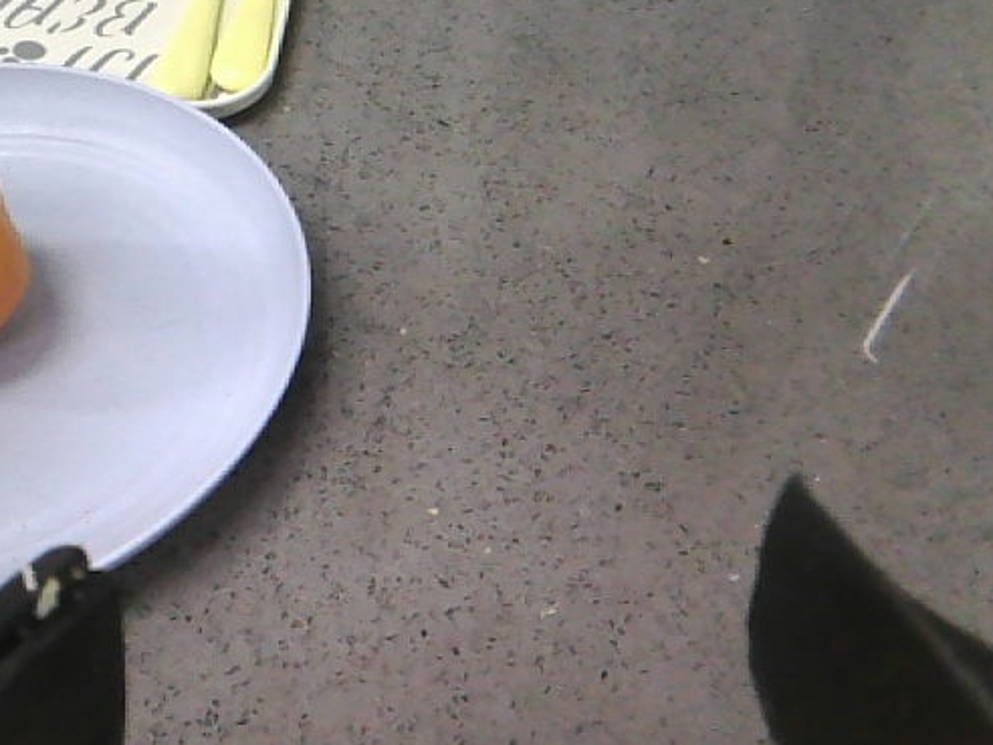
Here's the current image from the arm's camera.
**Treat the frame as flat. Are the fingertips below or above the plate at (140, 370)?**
Below.

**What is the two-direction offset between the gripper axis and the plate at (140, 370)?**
Left by 9.4 cm; down by 5.5 cm.

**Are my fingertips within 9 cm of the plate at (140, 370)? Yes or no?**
No.

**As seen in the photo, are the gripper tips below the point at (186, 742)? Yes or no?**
No.

